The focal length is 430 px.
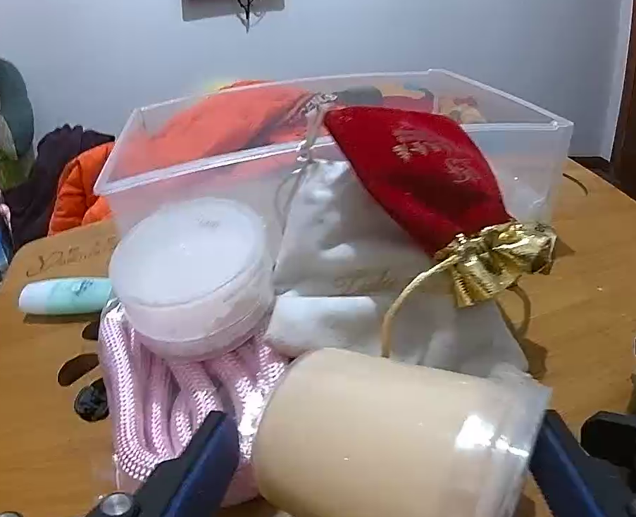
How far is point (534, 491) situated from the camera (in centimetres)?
12.0

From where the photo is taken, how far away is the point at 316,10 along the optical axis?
1629 millimetres

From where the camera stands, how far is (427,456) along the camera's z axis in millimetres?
77

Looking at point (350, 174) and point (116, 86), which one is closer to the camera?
point (350, 174)

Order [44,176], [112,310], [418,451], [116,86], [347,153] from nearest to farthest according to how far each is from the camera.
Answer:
1. [418,451]
2. [347,153]
3. [112,310]
4. [44,176]
5. [116,86]

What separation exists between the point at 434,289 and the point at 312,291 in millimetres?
49

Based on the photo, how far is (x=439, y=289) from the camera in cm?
14.7

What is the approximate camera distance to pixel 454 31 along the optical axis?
1.764 meters

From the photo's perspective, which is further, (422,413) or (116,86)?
(116,86)

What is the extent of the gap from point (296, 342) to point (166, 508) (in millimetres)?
83

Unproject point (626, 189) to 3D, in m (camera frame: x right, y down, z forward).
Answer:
(1.785, -0.457, 2.058)

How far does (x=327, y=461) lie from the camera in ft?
0.291

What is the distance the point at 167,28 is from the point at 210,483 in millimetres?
1870

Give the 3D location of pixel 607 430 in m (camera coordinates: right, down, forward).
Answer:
(0.087, 0.051, 0.102)

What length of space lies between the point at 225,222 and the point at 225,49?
69.06 inches

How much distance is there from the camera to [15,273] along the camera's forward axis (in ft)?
0.869

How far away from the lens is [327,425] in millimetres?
93

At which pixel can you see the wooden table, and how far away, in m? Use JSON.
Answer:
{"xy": [596, 298], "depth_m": 0.204}
